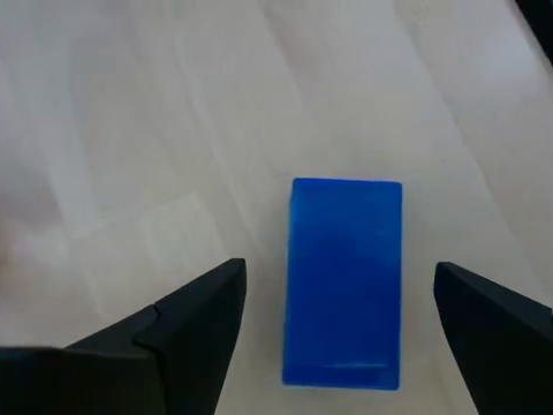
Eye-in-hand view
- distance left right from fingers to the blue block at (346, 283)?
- right by 0.1 inches
